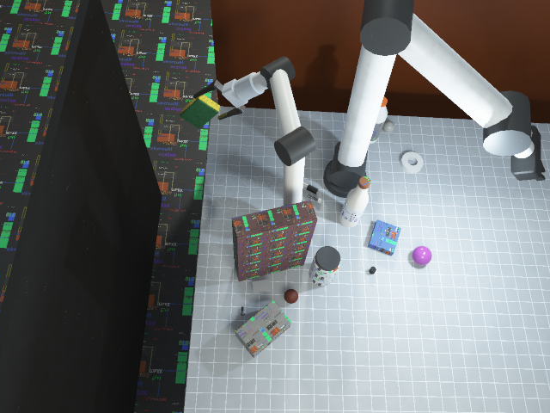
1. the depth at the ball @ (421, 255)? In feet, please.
4.8ft
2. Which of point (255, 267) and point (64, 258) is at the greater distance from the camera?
point (255, 267)
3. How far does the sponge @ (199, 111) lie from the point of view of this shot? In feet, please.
5.1ft
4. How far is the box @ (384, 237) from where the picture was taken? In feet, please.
4.9ft
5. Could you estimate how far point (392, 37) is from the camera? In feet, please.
3.3ft
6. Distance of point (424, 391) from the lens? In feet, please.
4.4ft
